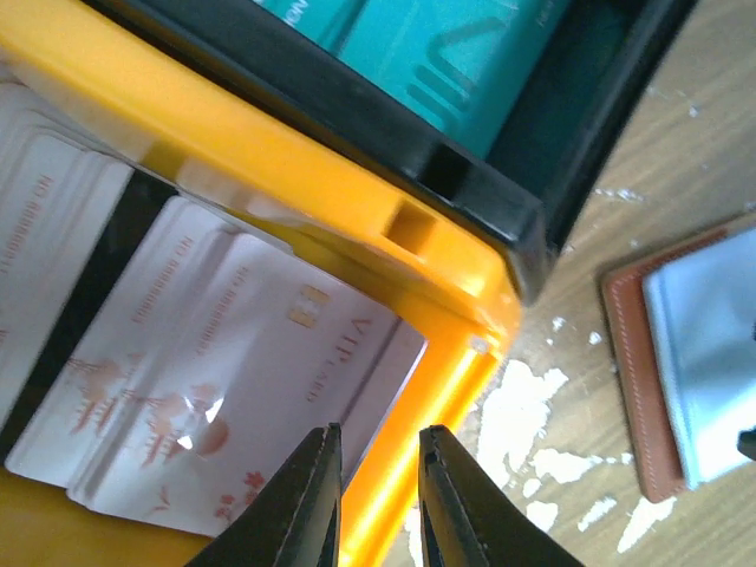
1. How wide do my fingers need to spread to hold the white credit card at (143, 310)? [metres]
The real-world width of the white credit card at (143, 310) is close to 0.016 metres.
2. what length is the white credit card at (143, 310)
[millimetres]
Along its longest axis, the white credit card at (143, 310) measures 85 millimetres.
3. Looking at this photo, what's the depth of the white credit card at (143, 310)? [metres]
The range from the camera to the white credit card at (143, 310) is 0.125 metres.
